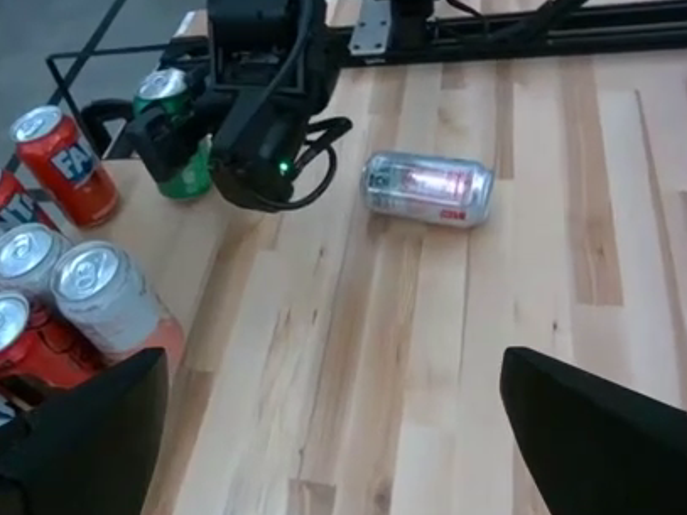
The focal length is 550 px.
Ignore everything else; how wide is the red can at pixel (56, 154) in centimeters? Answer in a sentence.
Width-wise, the red can at pixel (56, 154) comes in at 5.9 centimetres.
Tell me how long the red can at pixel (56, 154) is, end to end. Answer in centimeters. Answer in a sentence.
The longest visible dimension of the red can at pixel (56, 154) is 12.9 centimetres.
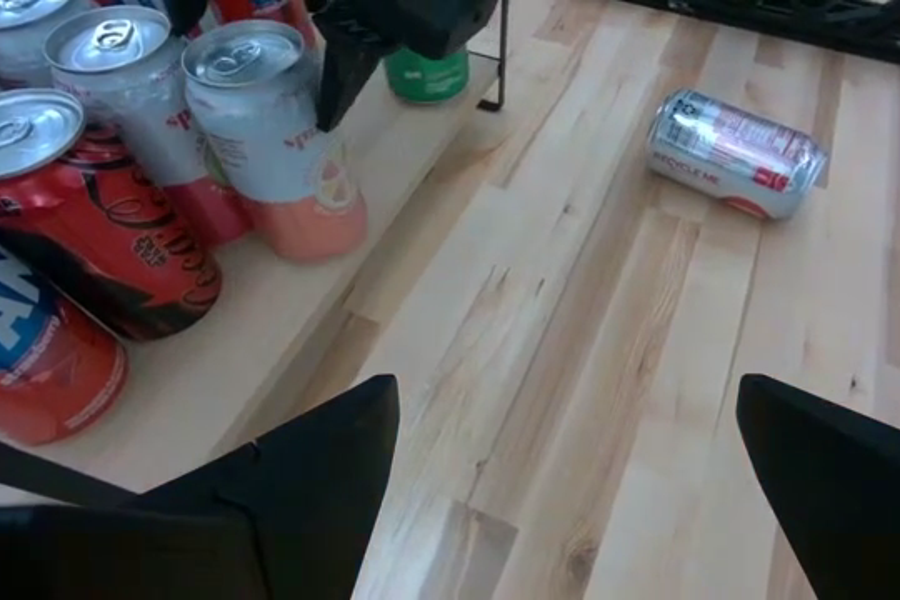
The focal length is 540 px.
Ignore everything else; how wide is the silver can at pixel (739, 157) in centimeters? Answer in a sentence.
Width-wise, the silver can at pixel (739, 157) comes in at 6.4 centimetres.
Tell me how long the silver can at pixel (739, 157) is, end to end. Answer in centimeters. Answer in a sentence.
The longest visible dimension of the silver can at pixel (739, 157) is 12.0 centimetres.
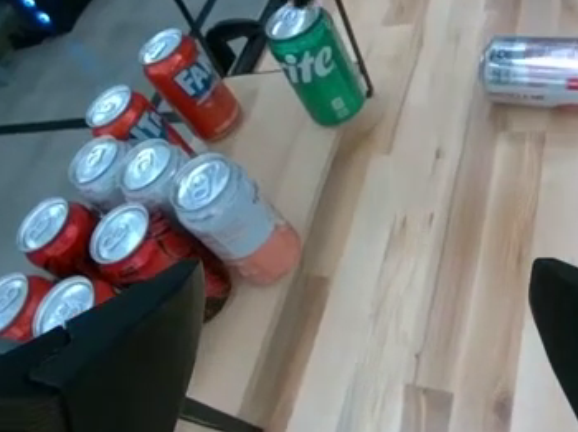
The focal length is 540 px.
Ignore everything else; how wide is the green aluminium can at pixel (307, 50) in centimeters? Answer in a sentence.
Width-wise, the green aluminium can at pixel (307, 50) comes in at 6.3 centimetres.
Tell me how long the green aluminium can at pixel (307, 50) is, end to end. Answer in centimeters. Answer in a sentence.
The longest visible dimension of the green aluminium can at pixel (307, 50) is 13.2 centimetres.
